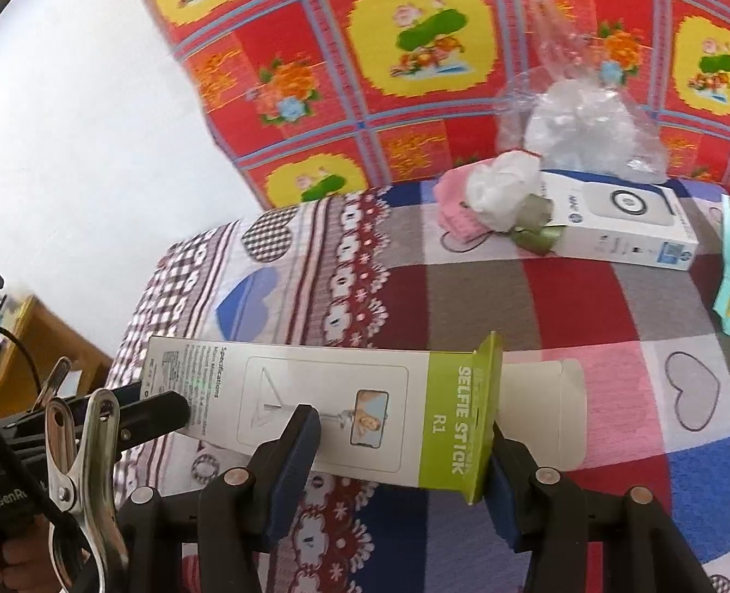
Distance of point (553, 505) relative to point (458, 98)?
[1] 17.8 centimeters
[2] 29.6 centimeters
2
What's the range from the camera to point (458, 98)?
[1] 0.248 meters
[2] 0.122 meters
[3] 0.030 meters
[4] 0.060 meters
1
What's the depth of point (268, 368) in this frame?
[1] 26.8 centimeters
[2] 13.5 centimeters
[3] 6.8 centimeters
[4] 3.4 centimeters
2
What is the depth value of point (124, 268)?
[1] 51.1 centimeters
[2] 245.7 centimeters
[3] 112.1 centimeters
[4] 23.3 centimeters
1
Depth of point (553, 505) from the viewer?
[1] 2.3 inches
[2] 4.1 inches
1
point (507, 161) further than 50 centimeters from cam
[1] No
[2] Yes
1
